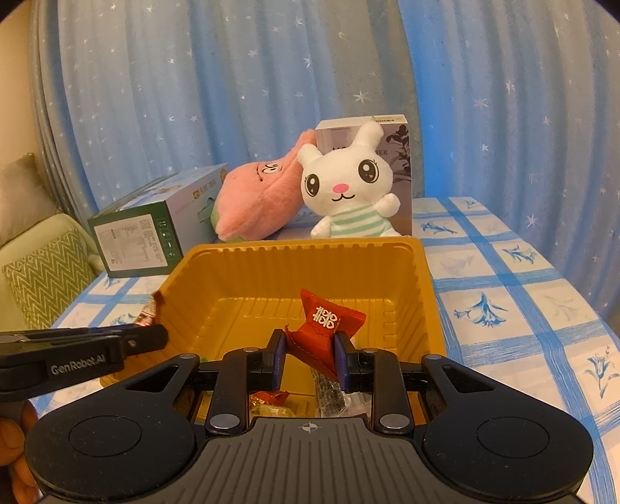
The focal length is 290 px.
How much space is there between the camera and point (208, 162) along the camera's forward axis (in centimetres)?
73.7

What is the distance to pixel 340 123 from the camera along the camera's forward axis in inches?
15.35

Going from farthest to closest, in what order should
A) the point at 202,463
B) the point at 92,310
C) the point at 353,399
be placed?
the point at 92,310 > the point at 353,399 > the point at 202,463

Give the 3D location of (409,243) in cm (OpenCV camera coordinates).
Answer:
(10.0, -2.5, 28.0)

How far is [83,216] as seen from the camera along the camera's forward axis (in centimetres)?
105.8

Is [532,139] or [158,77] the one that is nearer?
[532,139]

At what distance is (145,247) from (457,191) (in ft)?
2.126

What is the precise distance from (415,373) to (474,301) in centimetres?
25.9

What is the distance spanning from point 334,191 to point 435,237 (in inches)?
7.67

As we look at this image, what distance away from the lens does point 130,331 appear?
0.482 ft

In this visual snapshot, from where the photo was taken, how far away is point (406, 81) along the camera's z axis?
0.474 metres

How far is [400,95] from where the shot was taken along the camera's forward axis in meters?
0.488

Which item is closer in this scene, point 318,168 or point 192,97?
point 318,168

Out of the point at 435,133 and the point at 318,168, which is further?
the point at 435,133

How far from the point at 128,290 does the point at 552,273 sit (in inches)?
25.98

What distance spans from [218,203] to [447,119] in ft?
1.648

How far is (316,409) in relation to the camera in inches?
8.46

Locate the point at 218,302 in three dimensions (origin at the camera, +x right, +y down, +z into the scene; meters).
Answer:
(-0.114, 0.043, 0.354)

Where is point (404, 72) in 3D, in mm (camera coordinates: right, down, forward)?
(192, -392, 463)

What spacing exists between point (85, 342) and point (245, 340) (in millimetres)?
207

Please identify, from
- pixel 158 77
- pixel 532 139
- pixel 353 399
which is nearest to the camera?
pixel 353 399

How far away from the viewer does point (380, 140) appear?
1.155 ft

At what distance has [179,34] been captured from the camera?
0.531 metres
